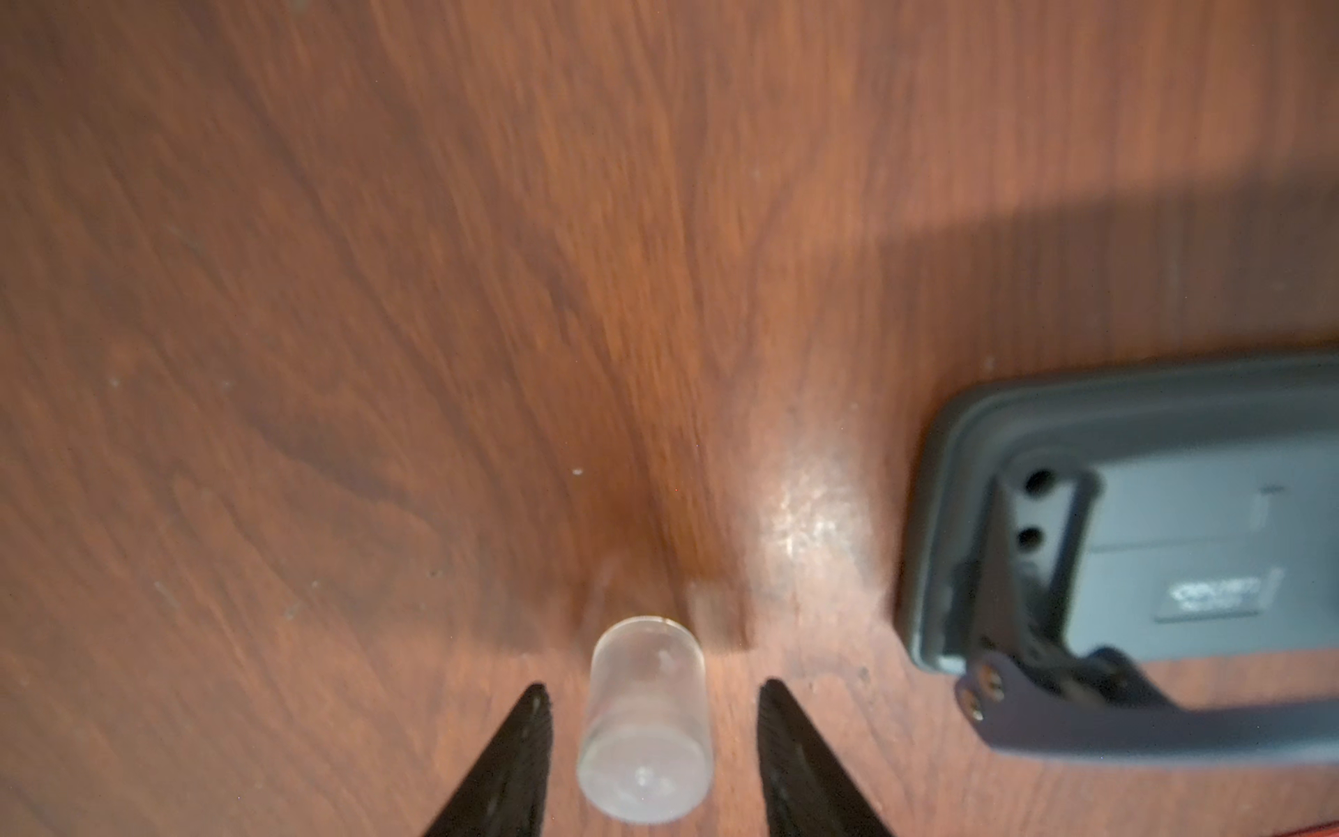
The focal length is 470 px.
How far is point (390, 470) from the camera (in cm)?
10.0
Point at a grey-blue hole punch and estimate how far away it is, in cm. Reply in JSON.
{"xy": [1160, 563], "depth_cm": 9.1}
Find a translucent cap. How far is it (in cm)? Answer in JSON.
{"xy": [645, 723], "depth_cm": 8.4}
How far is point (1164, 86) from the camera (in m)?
0.073
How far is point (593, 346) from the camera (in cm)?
9.0
